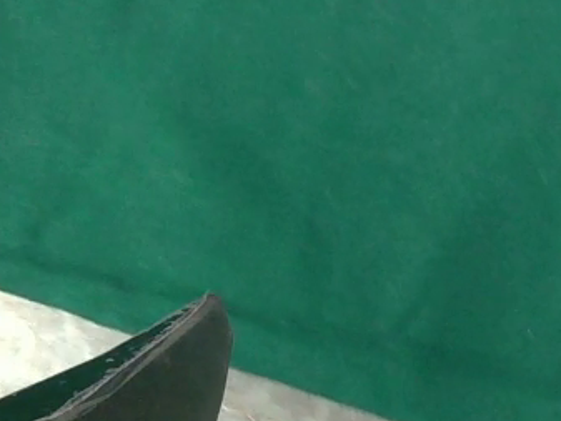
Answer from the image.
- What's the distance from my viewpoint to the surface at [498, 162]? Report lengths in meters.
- 0.298 metres
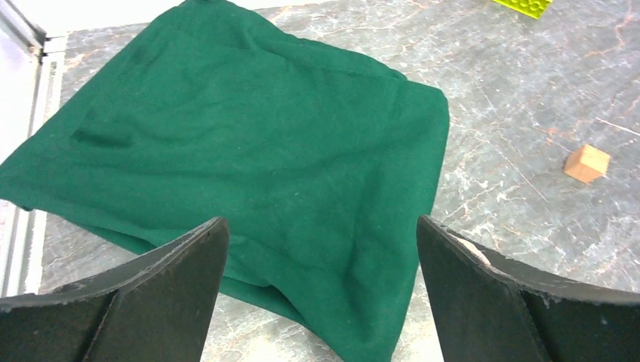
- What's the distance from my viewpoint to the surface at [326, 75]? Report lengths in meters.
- 0.363 metres
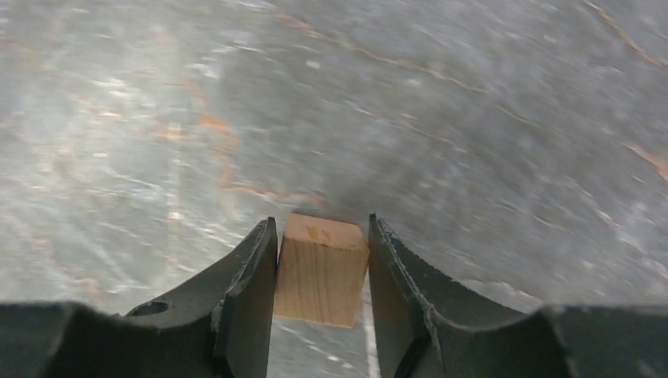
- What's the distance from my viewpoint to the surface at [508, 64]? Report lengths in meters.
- 0.163 metres
